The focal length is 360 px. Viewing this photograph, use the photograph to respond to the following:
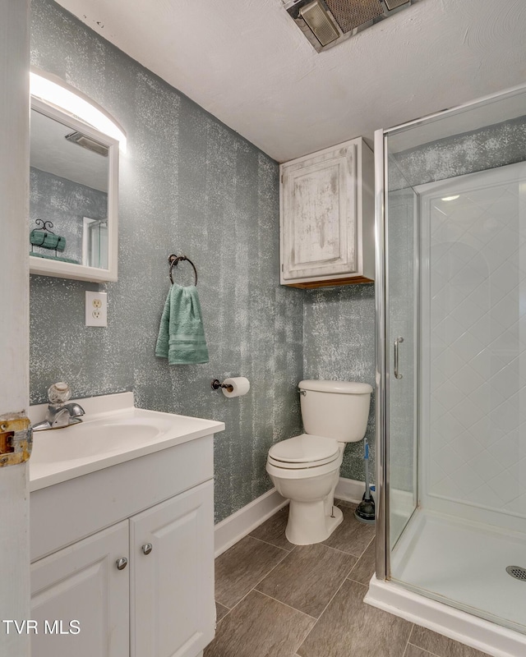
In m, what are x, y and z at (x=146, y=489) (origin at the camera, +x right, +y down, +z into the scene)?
(-0.31, 0.43, 0.96)

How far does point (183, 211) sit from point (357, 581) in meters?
1.87

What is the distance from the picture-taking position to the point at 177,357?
153 centimetres

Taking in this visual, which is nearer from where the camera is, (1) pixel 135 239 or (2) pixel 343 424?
(1) pixel 135 239

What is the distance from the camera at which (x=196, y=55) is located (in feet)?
4.94

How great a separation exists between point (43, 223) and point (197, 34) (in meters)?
0.95

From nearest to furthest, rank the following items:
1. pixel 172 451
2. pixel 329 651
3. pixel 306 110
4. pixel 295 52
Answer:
pixel 172 451, pixel 329 651, pixel 295 52, pixel 306 110

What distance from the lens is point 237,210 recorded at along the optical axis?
81.3 inches

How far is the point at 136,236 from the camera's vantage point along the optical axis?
4.96ft

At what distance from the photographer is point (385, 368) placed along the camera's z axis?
5.13 feet

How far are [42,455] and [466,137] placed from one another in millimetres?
2410

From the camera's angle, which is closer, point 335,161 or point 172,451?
point 172,451

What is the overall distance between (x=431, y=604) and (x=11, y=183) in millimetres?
1848

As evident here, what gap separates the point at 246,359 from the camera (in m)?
2.11

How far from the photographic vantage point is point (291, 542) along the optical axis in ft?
6.35

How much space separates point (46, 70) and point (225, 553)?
217cm

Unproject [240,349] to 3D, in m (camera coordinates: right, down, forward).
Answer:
(-0.13, 0.12, 2.06)

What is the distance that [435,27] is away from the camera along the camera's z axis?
137 cm

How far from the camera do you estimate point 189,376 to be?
174 cm

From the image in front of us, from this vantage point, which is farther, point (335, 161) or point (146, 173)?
point (335, 161)

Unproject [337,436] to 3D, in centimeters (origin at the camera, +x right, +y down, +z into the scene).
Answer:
(46, 67, 224)

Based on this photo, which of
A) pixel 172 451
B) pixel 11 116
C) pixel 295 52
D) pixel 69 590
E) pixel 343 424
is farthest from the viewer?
pixel 343 424

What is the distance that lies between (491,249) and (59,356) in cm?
215
